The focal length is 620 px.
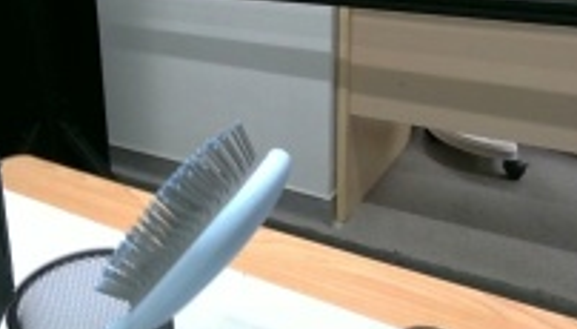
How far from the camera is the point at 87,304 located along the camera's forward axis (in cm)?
36.6

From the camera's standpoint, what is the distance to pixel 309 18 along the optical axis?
4.966 feet

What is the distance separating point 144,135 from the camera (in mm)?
1907

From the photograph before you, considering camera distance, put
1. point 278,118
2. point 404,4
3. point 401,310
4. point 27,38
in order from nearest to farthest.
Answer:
point 401,310 < point 404,4 < point 27,38 < point 278,118

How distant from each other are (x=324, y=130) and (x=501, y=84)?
1.459ft

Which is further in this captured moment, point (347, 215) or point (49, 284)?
point (347, 215)

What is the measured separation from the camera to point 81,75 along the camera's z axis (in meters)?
1.650

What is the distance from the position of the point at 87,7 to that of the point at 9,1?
0.195 metres

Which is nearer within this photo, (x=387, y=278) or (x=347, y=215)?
(x=387, y=278)

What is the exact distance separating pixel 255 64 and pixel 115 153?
0.646 meters

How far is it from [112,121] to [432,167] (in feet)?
3.368

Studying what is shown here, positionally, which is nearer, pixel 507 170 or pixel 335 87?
pixel 335 87

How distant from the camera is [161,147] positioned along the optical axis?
189.0 centimetres

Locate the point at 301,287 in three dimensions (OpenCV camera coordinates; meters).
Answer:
(0.009, 0.101, 0.524)

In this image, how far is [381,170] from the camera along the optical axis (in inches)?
76.36

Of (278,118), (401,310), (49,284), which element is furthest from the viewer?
(278,118)

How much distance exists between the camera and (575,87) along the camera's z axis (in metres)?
1.318

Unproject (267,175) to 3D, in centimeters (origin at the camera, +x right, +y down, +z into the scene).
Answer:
(-0.9, 0.4, 24.8)

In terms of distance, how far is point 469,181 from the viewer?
1.919 m

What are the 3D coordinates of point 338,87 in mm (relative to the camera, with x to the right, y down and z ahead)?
(121, -194, 1557)

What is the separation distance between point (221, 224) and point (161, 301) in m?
0.051

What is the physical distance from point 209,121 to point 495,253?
829 millimetres

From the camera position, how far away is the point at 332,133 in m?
1.612
